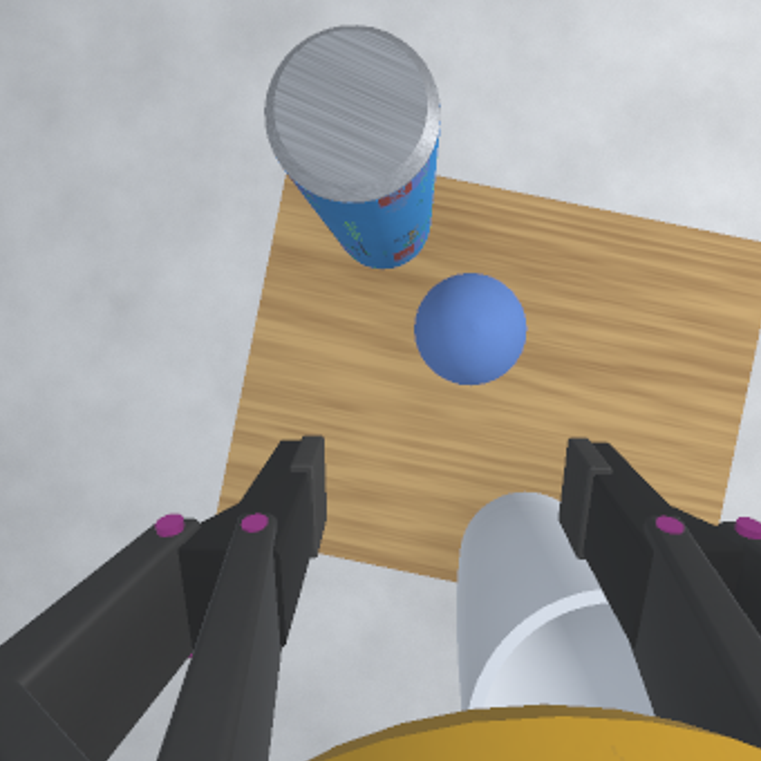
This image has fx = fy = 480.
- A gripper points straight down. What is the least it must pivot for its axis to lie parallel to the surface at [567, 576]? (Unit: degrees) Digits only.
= 1
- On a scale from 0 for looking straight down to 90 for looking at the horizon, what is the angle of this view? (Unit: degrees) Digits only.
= 6
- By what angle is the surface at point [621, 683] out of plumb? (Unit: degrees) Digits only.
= 4
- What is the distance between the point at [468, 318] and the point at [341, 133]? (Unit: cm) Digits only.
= 10.3
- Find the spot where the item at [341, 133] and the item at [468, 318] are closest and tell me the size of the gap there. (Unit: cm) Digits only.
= 2.2
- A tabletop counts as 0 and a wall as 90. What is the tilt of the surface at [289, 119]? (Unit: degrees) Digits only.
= 0
